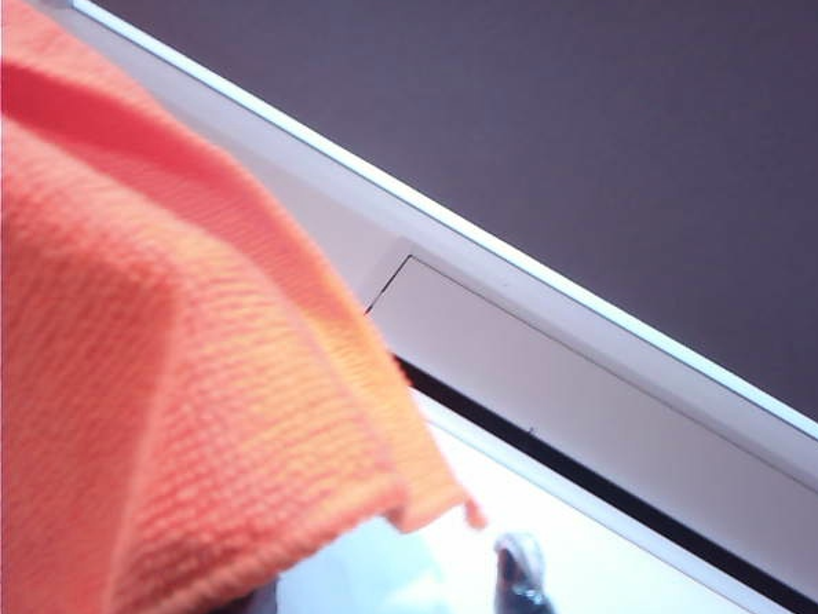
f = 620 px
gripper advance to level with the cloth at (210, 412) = 0.6 centimetres
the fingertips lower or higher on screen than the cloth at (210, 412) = lower
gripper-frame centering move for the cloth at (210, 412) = left: 2.5 centimetres / up: 2.3 centimetres
